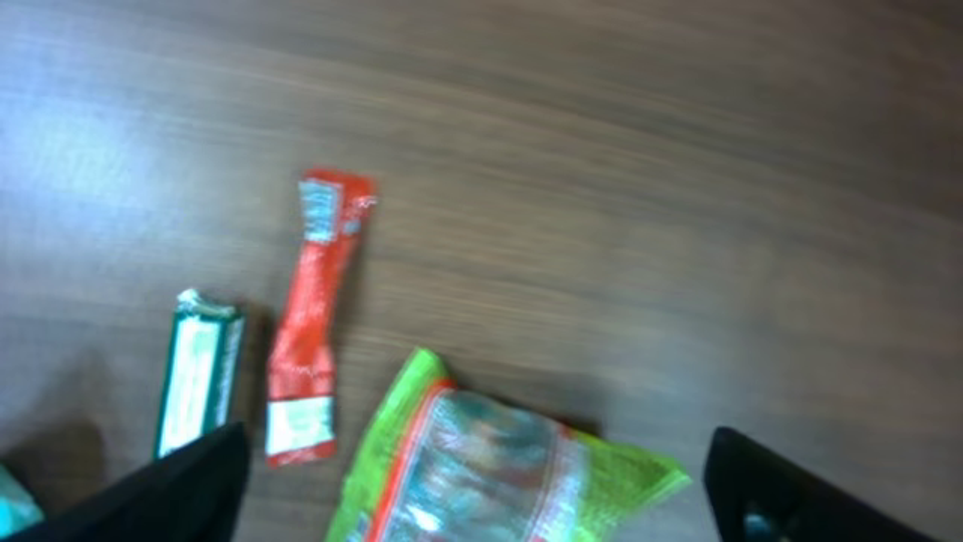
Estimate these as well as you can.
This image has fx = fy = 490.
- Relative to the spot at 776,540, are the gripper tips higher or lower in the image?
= higher
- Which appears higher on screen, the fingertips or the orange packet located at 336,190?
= the orange packet located at 336,190
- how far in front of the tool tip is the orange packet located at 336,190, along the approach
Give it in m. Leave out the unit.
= 0.167
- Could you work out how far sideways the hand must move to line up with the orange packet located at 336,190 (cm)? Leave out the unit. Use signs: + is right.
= -7.2
